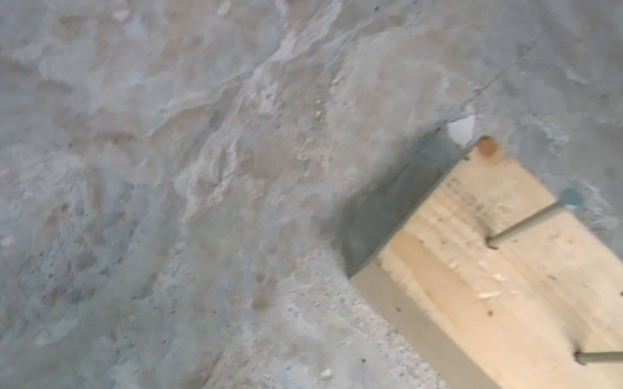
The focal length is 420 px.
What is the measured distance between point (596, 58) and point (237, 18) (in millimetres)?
217

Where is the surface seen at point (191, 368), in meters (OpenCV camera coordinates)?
(-0.052, 0.071, 0.172)

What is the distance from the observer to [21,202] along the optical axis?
18.6 cm

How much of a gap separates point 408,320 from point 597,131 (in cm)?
16.9

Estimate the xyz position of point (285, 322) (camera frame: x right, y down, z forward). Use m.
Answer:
(-0.012, 0.055, 0.186)

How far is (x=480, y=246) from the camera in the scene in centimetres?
17.3

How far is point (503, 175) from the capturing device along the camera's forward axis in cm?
18.6

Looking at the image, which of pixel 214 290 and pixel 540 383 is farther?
pixel 214 290

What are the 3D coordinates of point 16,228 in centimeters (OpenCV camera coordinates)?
(-13.2, 1.5, 18.1)

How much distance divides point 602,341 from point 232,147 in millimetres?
180

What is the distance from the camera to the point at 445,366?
17.7 centimetres

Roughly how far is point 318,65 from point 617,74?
18.5 centimetres

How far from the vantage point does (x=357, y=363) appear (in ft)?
0.605

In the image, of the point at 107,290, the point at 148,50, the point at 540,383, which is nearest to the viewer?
the point at 540,383

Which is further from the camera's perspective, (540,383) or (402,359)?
(402,359)

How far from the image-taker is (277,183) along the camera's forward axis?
0.688 feet

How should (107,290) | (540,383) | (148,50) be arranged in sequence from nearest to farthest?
(540,383) < (107,290) < (148,50)

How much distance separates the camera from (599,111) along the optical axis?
0.856ft

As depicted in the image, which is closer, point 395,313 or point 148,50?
point 395,313

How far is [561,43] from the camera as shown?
274mm

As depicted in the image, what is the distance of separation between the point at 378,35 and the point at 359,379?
0.583ft

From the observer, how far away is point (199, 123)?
0.705 feet

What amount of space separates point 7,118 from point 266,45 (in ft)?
0.435
